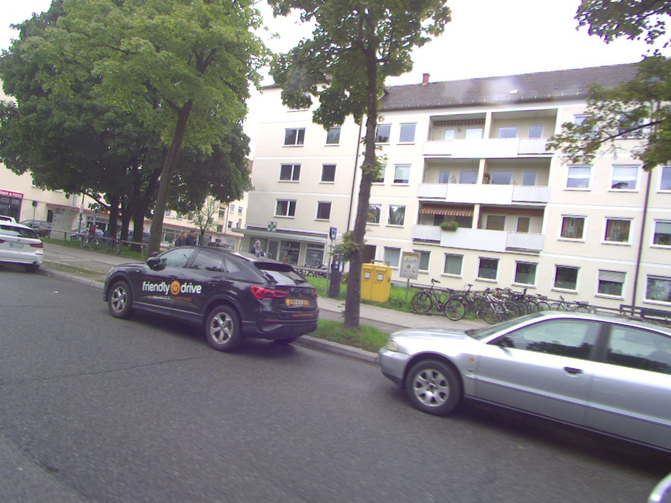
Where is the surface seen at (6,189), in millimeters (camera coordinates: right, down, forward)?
(-33800, -6147, 41452)

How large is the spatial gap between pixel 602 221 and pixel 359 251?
21.9 m

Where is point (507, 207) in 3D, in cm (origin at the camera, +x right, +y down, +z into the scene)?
(1133, -281, 2792)

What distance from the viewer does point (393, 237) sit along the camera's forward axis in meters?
30.3

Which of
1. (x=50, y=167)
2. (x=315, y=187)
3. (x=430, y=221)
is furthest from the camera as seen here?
(x=315, y=187)

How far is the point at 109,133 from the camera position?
18764mm

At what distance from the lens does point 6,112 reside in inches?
951

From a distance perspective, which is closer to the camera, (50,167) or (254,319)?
(254,319)

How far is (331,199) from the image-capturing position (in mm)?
32915

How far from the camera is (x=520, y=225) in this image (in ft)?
91.1

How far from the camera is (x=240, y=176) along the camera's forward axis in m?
22.0

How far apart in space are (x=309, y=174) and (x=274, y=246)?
6526 mm

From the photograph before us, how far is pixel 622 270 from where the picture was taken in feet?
78.5

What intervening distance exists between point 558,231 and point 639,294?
5271mm

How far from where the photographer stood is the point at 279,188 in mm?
35370

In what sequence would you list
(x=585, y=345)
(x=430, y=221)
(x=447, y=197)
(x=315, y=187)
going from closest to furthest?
1. (x=585, y=345)
2. (x=447, y=197)
3. (x=430, y=221)
4. (x=315, y=187)

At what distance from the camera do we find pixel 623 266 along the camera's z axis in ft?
78.4

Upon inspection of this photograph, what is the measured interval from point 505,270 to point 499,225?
3335 mm

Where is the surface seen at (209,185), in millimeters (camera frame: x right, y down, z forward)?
(-8713, -4347, 28318)

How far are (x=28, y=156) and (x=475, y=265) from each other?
2739 cm

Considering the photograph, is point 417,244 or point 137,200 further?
point 417,244

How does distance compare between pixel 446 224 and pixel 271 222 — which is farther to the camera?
pixel 271 222

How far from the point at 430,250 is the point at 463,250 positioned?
2.24 metres
